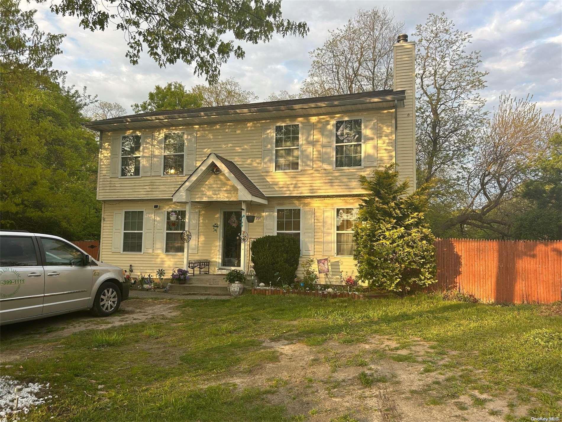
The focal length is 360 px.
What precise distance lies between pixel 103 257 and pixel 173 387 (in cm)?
1141

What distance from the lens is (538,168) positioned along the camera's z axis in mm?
17531

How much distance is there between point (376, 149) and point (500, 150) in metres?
11.8

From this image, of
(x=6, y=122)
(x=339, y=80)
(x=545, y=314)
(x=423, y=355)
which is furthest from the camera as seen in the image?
(x=339, y=80)

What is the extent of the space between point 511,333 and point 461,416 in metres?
3.45

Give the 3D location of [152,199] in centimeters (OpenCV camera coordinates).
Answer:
(-474, -42, 1323)

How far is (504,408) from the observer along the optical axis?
3375 mm

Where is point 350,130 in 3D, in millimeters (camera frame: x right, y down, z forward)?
(2290, -2636, 11766)

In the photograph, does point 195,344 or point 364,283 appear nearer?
point 195,344

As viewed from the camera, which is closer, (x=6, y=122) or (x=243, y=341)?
(x=243, y=341)

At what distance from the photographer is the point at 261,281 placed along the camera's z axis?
1091cm

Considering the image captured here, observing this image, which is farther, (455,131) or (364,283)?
(455,131)

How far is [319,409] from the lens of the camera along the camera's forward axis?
340 cm

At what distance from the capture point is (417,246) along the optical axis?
30.1 feet

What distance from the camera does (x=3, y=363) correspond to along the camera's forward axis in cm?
463

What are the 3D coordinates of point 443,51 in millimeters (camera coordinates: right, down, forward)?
(9602, -9384, 21141)

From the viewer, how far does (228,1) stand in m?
7.08

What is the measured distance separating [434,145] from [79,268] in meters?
19.8

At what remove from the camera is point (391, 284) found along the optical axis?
9.12 m

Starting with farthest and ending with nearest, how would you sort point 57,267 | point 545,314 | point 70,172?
point 70,172 > point 545,314 > point 57,267

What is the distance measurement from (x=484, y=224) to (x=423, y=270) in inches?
574

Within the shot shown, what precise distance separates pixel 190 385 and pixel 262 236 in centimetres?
792

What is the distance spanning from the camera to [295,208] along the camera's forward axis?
1220 centimetres
